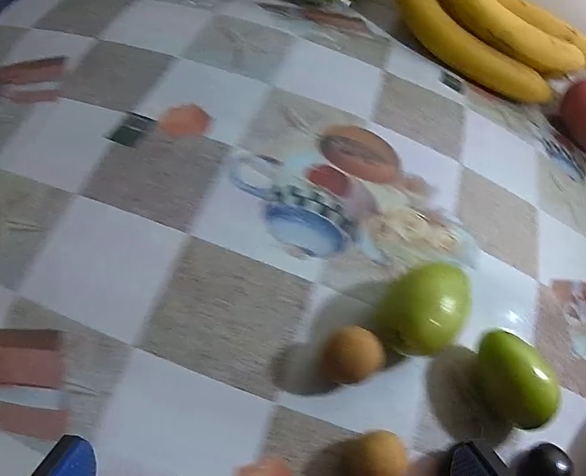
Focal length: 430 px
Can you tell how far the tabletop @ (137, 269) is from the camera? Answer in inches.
7.6 inches

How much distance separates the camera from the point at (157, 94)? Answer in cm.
25.0 centimetres

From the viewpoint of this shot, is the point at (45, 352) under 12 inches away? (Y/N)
Y

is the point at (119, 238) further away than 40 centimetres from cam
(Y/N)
N

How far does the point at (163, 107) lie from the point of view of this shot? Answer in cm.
24.6 centimetres

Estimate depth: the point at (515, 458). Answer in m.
0.182 metres

